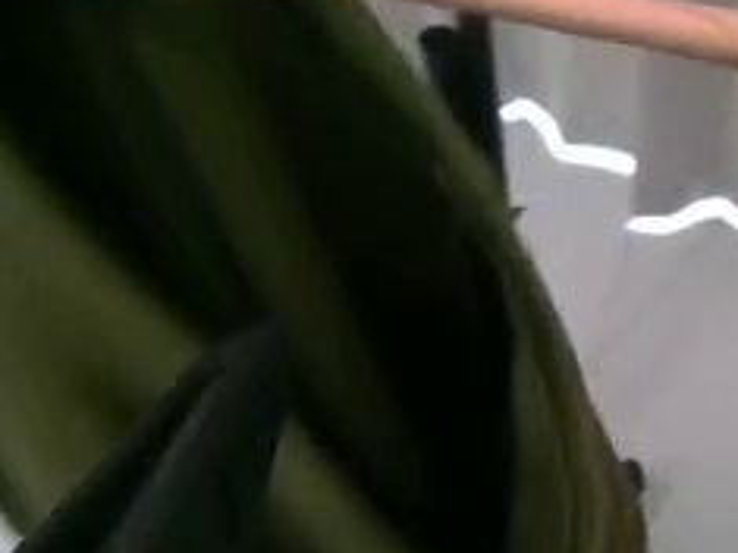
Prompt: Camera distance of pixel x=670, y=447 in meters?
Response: 1.22 m

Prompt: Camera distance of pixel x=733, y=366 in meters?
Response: 1.28 m

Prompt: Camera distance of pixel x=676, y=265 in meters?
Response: 1.42 m

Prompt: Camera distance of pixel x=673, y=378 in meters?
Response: 1.29 m

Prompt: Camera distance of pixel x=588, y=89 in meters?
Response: 1.50 m

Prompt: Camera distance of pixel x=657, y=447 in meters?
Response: 1.23 m

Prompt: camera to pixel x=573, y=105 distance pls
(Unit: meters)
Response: 1.55 m

